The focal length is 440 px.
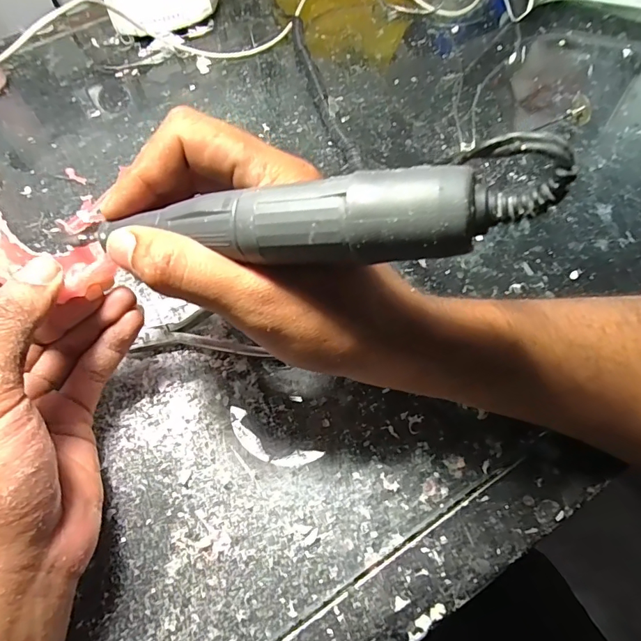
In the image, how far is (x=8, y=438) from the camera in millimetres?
158

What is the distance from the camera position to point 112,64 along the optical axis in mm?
420

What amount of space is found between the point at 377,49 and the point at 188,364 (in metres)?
0.338

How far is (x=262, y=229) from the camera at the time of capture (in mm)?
142

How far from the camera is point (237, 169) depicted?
16.2 cm

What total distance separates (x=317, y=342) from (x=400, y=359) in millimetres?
41

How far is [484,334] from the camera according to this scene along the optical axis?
17.9cm

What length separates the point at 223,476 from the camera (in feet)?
0.753

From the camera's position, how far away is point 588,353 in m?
0.177

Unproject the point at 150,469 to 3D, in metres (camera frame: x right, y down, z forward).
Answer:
(-0.090, 0.079, 0.234)

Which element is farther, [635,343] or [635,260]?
[635,260]

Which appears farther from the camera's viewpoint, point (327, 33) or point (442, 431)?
point (327, 33)

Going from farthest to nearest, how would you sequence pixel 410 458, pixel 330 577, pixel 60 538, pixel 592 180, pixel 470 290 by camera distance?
pixel 592 180
pixel 470 290
pixel 410 458
pixel 330 577
pixel 60 538

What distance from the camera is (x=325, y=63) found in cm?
40.4

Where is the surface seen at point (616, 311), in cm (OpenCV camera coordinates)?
(12.5, -0.4, 18.6)

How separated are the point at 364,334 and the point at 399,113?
26.2cm

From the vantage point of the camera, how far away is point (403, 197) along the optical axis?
12.4cm

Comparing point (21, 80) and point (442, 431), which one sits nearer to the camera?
point (442, 431)

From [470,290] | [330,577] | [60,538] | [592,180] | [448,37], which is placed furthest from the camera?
[448,37]

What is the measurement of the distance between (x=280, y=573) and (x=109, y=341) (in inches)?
5.41

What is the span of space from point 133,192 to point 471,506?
20.8cm

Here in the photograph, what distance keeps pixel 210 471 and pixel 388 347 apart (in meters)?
0.121

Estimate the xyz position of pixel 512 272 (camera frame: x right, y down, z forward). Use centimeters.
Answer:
(12.2, -3.1, 28.1)
